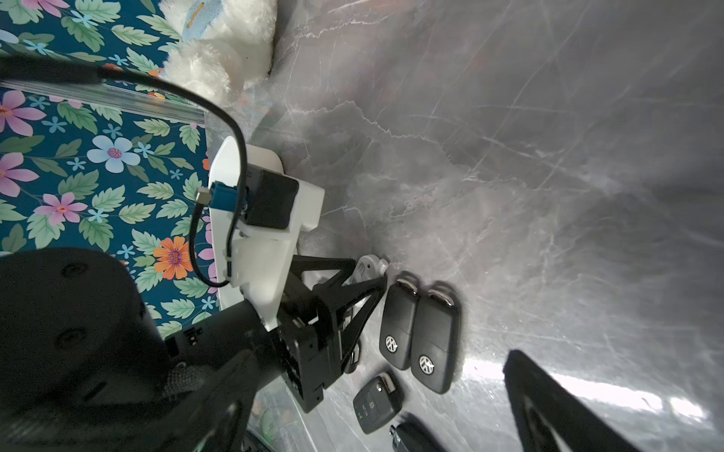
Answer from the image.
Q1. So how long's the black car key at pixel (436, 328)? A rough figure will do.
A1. 7 centimetres

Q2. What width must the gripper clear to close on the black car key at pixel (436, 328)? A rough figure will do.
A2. 3 centimetres

